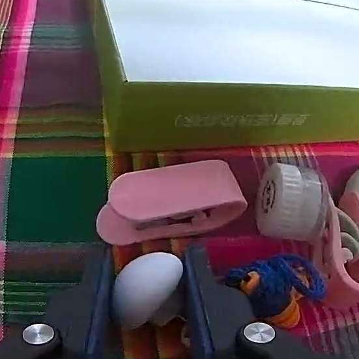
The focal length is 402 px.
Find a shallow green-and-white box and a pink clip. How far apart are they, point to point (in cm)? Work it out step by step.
Shallow green-and-white box: pixel (276, 109), depth ≈ 14.9 cm
Pink clip: pixel (172, 203), depth ≈ 12.1 cm
Gap in the image plane ≈ 5.3 cm
Depth gap = 14.9 - 12.1 = 2.8 cm
Straight-line distance = sqrt(gap in the image plane^2 + depth gap^2) = sqrt(5.3^2 + 2.8^2) = 6.0 cm
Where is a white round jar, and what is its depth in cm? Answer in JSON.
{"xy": [286, 201], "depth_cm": 12.7}
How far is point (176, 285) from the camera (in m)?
0.105
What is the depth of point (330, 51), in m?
0.235
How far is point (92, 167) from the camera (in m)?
0.152
